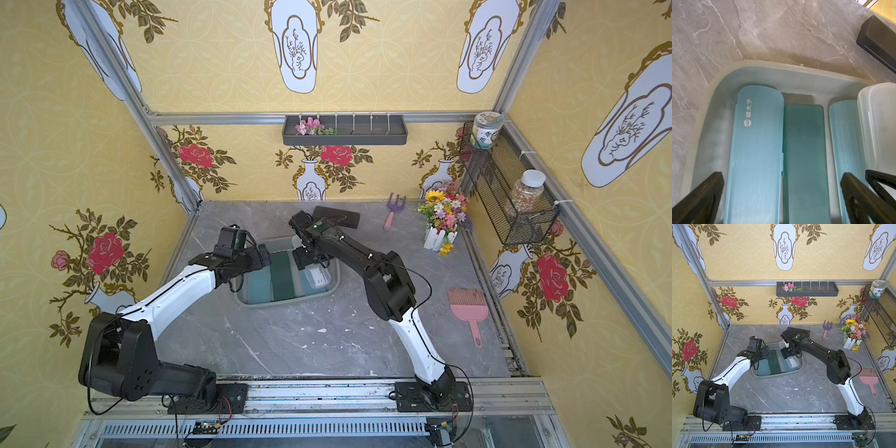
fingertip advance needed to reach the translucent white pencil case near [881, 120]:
9 cm
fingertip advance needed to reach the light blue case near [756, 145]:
8 cm
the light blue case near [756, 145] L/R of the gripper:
Left
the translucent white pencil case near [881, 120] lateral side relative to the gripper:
Right
